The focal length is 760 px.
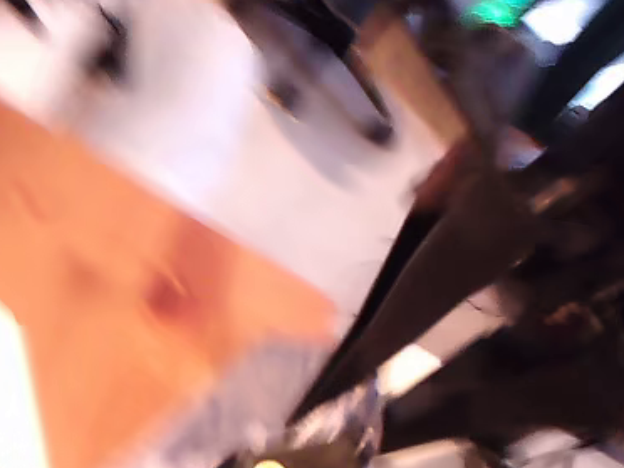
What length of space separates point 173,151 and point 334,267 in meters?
0.65

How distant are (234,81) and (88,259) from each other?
53.73 inches

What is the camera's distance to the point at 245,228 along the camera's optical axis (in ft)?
6.10

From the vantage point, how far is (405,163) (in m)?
2.61

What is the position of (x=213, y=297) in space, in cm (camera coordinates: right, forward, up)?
(-6.3, 48.5, -4.1)

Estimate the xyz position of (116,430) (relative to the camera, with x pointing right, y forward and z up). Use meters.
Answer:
(-0.099, 0.380, -0.099)

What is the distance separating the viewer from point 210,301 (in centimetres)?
48.0

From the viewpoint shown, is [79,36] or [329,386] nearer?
[329,386]

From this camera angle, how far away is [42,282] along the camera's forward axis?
411 millimetres

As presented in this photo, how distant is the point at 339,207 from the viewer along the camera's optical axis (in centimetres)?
217.9

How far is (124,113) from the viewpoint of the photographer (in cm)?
151.3

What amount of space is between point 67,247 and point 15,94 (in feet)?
2.21

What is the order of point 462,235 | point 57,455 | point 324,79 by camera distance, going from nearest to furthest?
point 462,235
point 57,455
point 324,79

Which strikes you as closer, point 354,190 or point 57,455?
point 57,455

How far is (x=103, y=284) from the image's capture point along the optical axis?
1.430 feet

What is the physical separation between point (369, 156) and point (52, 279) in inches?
82.84

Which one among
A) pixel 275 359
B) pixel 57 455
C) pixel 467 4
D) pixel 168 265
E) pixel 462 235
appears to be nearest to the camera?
pixel 462 235

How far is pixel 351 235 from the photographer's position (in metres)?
2.13

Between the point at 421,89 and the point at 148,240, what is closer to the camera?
the point at 421,89

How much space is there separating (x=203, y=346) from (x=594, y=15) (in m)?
3.11

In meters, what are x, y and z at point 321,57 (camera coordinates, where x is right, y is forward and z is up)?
(0.033, 2.704, 0.606)

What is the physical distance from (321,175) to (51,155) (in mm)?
1765

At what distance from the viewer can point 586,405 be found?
0.629 ft
